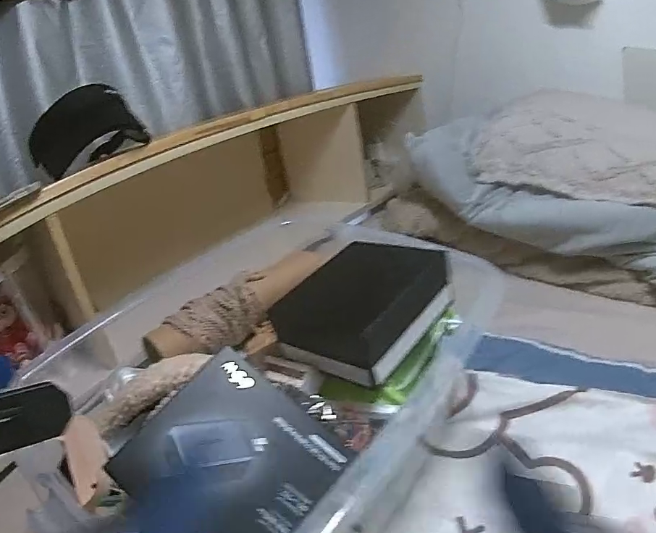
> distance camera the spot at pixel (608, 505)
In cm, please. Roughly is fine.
about 30 cm
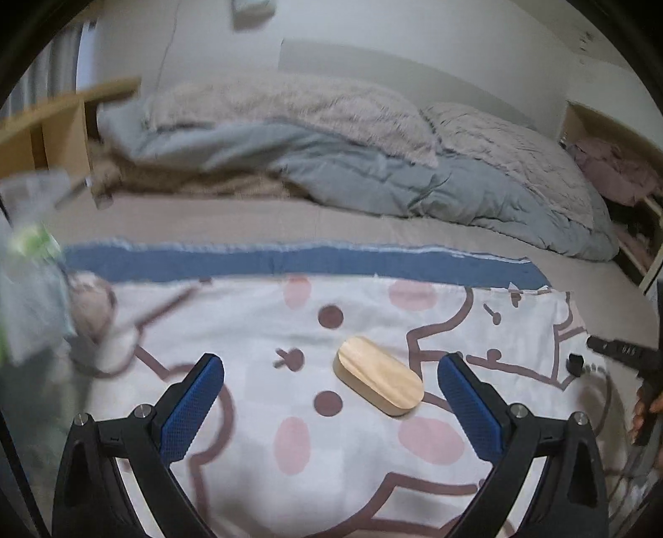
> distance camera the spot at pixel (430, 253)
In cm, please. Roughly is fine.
about 38 cm
